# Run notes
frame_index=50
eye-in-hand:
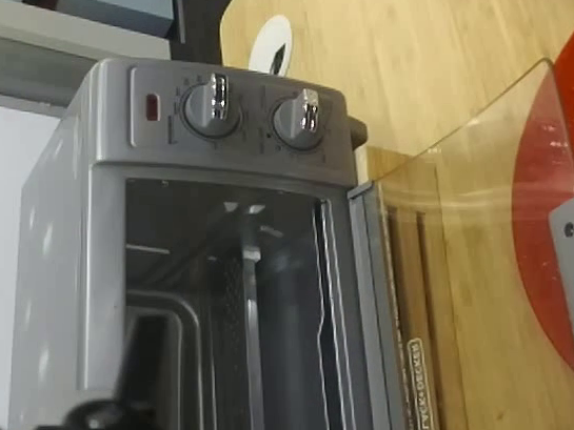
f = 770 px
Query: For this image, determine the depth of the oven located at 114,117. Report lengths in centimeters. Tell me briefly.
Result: Depth: 49.6 cm.
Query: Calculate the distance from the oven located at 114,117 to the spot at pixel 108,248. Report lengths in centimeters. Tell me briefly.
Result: 8.9 cm or so.
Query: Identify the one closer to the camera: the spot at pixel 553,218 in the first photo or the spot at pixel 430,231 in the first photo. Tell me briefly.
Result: The spot at pixel 553,218 in the first photo, by the look of it.
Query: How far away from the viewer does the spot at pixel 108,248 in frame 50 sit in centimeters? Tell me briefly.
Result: 46.7 cm or so.
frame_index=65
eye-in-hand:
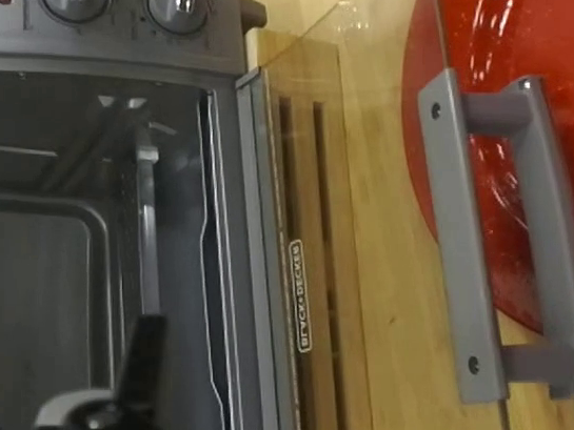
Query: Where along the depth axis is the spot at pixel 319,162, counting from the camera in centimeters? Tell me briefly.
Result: Roughly 49.7 cm.
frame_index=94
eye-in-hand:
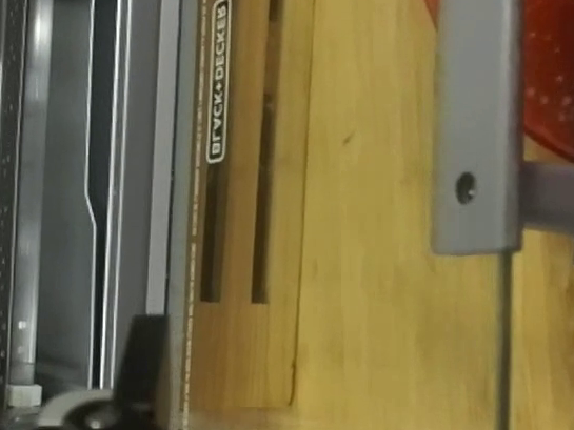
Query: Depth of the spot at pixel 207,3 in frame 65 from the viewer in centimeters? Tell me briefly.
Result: Close to 48.9 cm.
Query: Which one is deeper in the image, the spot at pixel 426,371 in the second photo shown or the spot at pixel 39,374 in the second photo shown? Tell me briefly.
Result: I think the spot at pixel 39,374 in the second photo shown.
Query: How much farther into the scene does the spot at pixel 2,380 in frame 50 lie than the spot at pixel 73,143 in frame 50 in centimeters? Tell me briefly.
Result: My estimate is 32.1 cm.
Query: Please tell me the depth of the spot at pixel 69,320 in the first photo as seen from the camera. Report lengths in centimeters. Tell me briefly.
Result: I'd say 46.0 cm.
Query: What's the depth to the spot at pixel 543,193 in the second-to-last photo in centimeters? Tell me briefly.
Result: 32.5 cm.
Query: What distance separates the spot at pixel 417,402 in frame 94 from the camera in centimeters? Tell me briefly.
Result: That's 27.2 cm.
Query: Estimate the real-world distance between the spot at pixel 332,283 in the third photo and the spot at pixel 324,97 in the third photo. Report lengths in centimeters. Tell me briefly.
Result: 8.2 cm or so.
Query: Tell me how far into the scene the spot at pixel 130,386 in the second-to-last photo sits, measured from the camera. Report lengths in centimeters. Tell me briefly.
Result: 12.4 cm from the camera.
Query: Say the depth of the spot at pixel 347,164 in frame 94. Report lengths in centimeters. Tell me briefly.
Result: 32.1 cm, roughly.
